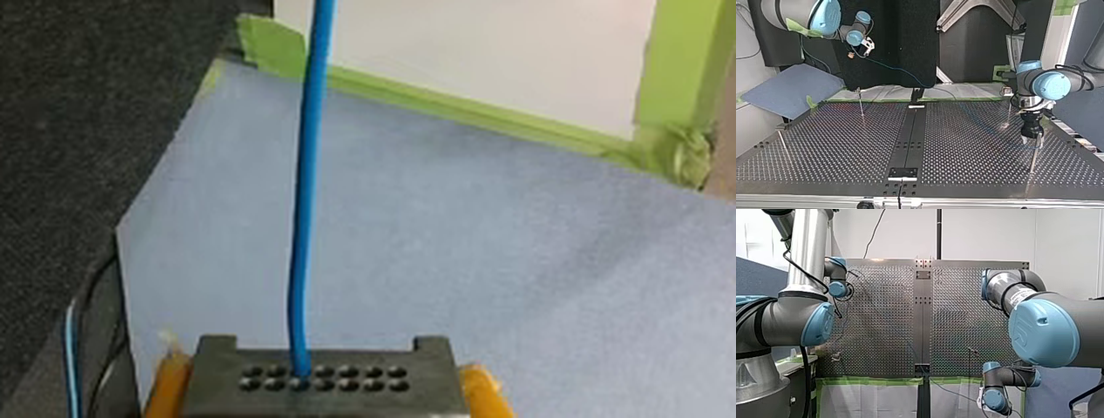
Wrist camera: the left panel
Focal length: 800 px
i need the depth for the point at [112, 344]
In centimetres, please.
Approx. 88.4 centimetres
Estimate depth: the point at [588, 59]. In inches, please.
Approx. 19.3 inches
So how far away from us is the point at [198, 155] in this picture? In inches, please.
Approx. 29.9 inches
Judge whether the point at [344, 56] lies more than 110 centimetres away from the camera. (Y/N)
N
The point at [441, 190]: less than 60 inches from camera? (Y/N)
Y
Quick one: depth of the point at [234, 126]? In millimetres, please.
Approx. 732 millimetres
